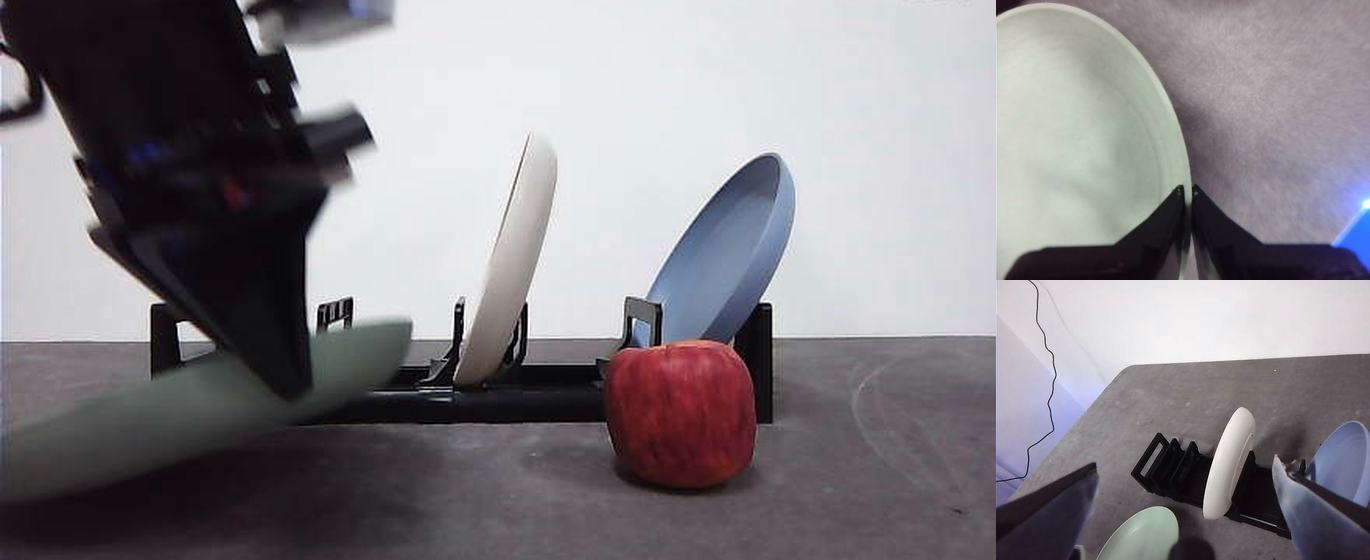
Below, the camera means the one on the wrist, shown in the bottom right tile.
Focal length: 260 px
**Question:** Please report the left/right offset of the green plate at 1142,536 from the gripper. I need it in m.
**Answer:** 0.01 left

